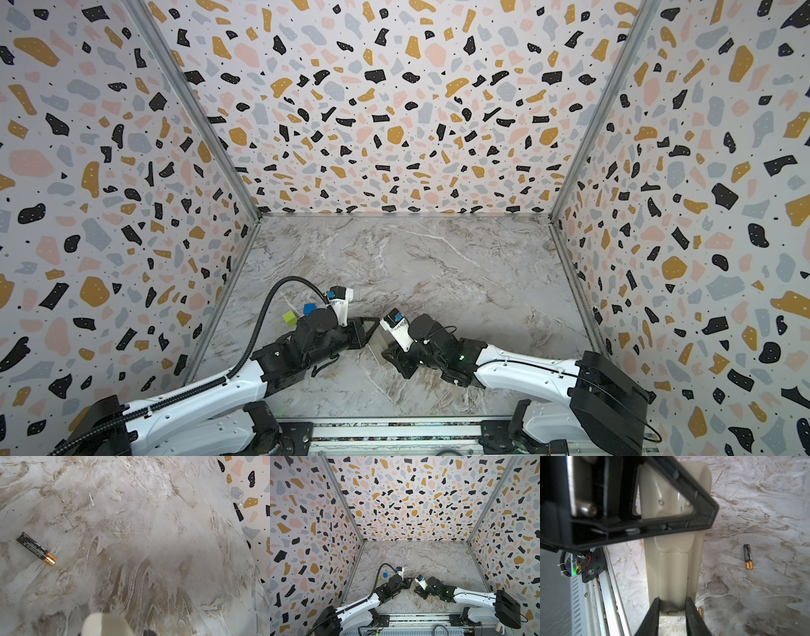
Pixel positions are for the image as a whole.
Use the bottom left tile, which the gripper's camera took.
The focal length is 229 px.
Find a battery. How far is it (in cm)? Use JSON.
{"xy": [36, 549], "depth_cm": 22.6}
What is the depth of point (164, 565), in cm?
35.8
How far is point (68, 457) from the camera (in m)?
0.299
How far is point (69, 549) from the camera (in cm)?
25.9
